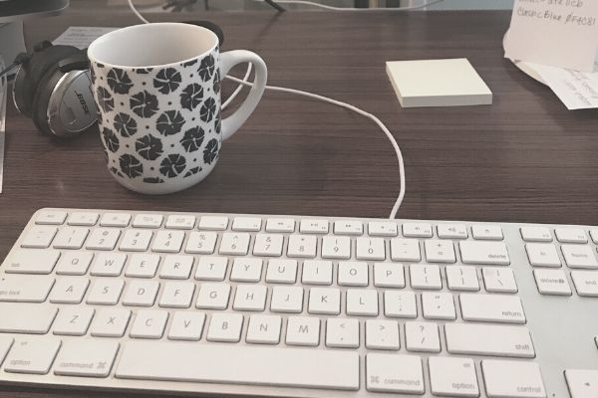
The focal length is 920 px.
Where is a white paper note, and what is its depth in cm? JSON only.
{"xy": [81, 36], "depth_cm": 84.0}
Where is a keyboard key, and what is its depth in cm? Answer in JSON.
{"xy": [247, 363], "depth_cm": 44.9}
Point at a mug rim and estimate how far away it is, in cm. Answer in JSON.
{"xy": [149, 26], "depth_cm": 59.4}
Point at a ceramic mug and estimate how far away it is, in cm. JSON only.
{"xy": [165, 102], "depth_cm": 54.2}
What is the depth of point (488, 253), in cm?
50.0
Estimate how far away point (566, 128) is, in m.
0.640
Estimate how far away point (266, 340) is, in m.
0.458
